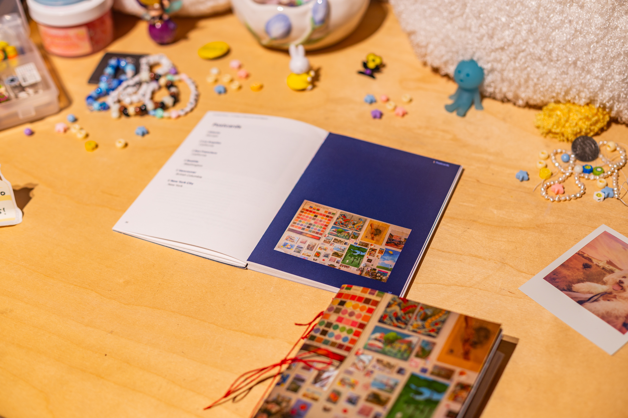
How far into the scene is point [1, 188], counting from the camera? 528 mm
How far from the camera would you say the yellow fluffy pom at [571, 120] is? 552 mm
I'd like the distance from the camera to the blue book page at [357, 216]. 516 mm
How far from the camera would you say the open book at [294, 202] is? 528 mm
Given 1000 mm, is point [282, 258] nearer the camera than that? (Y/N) Y
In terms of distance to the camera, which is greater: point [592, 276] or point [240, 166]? Point [240, 166]
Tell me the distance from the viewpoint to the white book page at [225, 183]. 548 mm
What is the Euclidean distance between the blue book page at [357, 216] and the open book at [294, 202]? 51 mm
